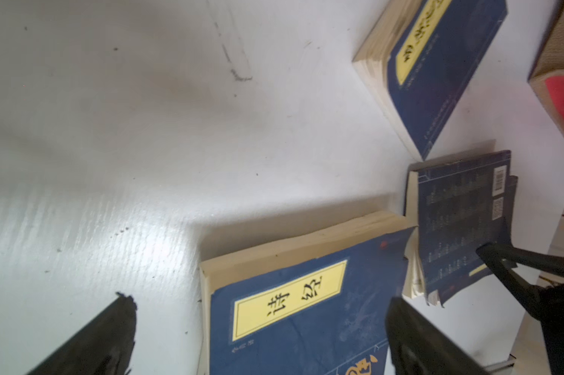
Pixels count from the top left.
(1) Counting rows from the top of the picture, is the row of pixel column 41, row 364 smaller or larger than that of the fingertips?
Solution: Larger
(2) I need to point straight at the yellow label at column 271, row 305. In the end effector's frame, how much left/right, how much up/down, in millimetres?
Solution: Right: 6 millimeters, then down: 64 millimeters
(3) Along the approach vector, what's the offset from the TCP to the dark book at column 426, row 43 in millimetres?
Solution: 170 millimeters
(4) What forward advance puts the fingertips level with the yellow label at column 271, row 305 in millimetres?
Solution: 48 millimeters
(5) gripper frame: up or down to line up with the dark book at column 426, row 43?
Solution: Up
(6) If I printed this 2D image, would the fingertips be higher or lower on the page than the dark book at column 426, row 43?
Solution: Lower
